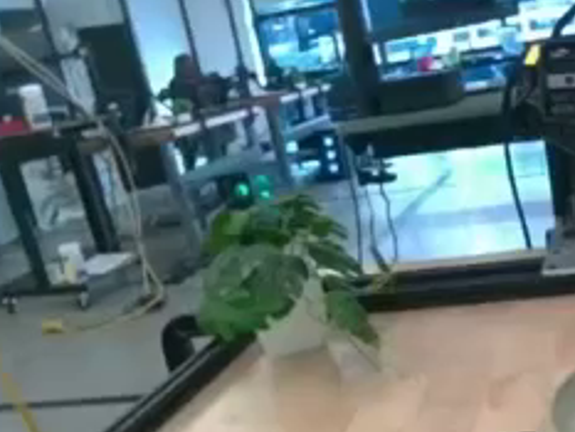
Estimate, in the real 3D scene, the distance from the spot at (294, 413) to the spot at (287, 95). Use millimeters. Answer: Somewhere around 3895 millimeters.
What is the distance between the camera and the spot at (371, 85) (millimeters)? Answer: Maybe 1284 millimeters.
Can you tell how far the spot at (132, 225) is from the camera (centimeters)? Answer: Depth: 426.6 centimeters.
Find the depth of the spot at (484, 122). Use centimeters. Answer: Looks like 121.9 centimeters.
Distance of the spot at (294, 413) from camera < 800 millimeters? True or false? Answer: true
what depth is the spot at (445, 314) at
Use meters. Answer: Approximately 0.738 meters.
